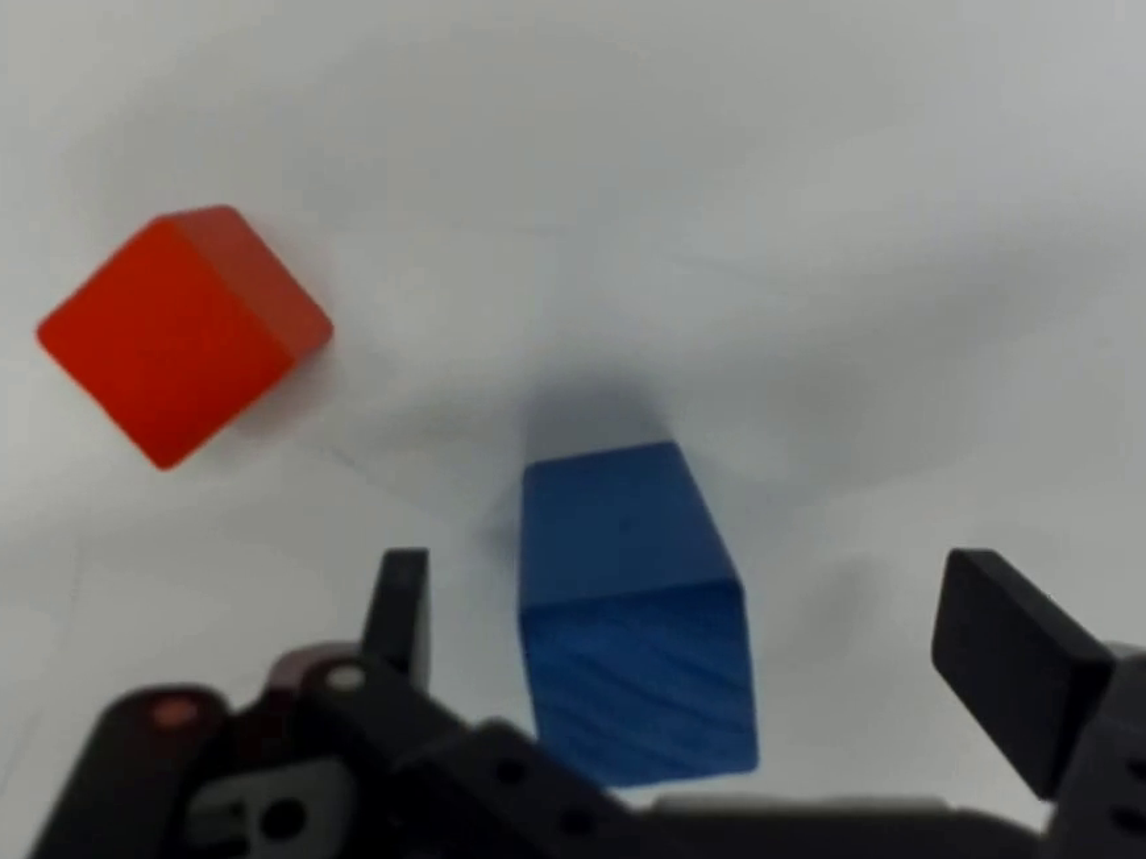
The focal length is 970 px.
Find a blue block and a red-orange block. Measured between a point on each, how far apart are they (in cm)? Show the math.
Blue block: pixel (638, 619), depth ≈ 12.3 cm
Red-orange block: pixel (175, 337), depth ≈ 14.2 cm
Offset across the image ≈ 7.6 cm
Depth offset = 14.2 − 12.3 = 1.9 cm
Total distance = √(offset across the image² + depth offset²) = √(7.6² + 1.9²) = 7.8 cm
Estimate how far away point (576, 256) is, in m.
0.166
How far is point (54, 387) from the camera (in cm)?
17.8
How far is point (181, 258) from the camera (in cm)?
13.8
